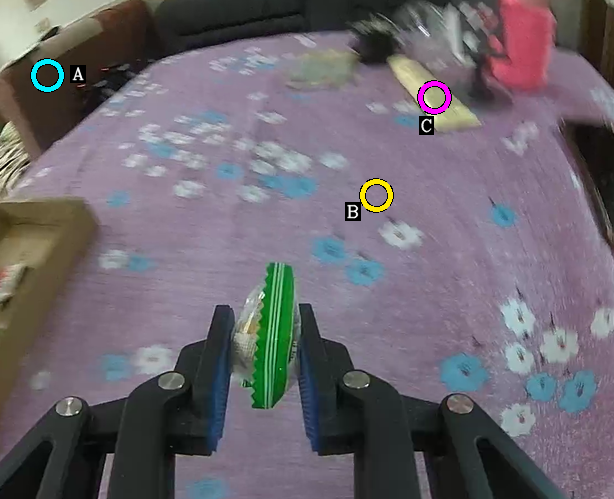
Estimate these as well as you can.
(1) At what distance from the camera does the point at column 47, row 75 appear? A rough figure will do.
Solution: Roughly 37 inches from the viewpoint.
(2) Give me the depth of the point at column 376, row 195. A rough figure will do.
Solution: Looks like 10 inches.
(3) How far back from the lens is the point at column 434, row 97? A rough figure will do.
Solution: Depth: 12 inches.
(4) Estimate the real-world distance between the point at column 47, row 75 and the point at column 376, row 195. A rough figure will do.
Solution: ~57 inches
